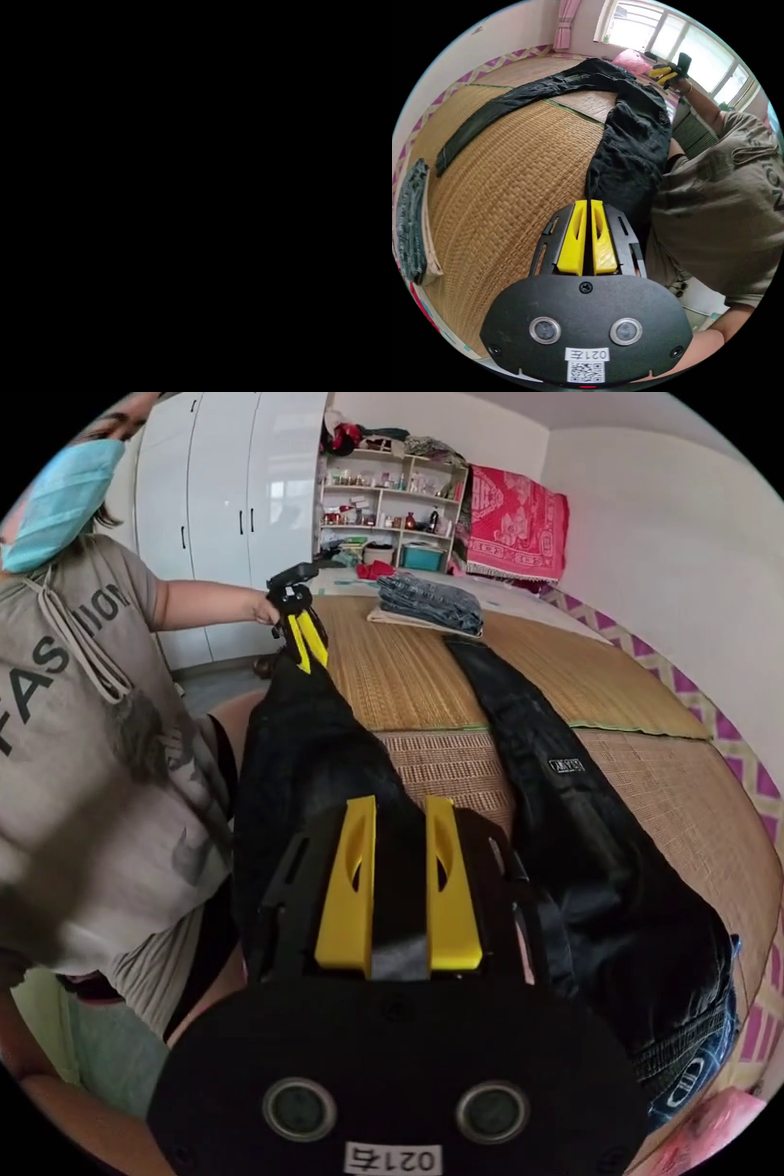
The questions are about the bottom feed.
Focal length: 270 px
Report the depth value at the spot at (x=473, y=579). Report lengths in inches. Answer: 84.9 in
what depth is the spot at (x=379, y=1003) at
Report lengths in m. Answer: 0.044 m
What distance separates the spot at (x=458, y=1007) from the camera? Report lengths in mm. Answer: 42 mm
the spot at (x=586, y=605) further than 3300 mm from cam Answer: no
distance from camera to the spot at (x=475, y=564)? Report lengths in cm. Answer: 198.7 cm
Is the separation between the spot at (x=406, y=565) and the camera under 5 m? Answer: yes
